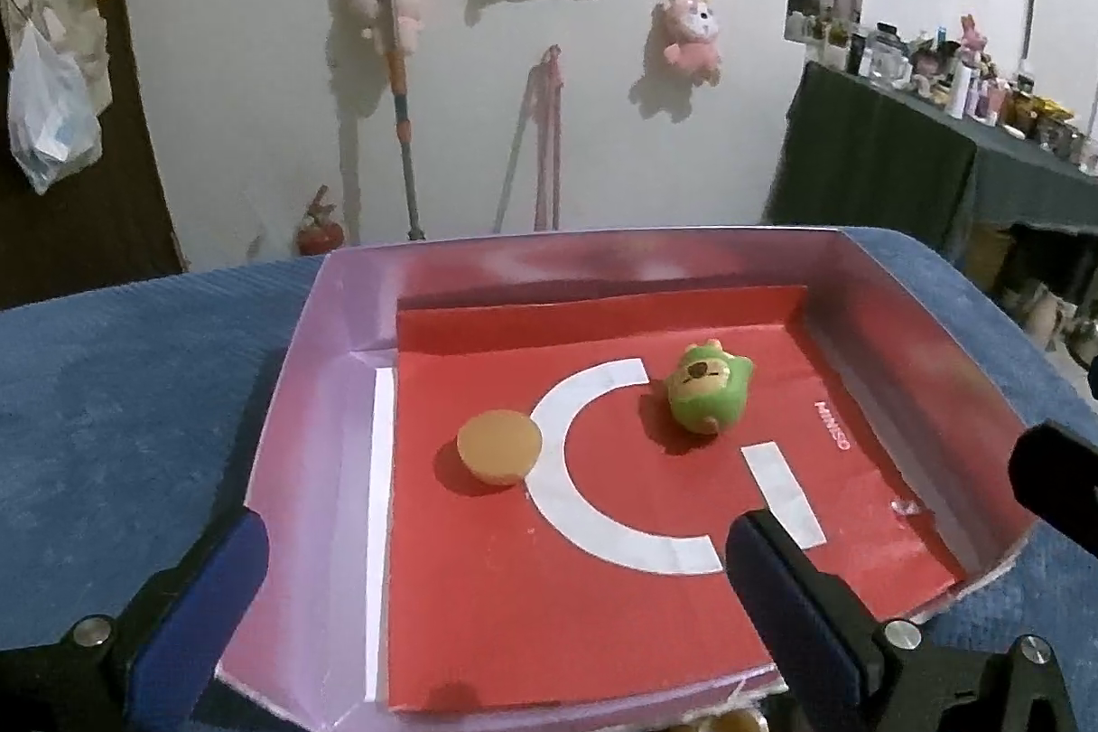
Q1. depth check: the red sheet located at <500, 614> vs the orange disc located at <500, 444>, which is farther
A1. orange disc

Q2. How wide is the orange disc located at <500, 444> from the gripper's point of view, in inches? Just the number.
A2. 1.5

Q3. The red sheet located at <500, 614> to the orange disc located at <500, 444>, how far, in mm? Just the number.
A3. 78

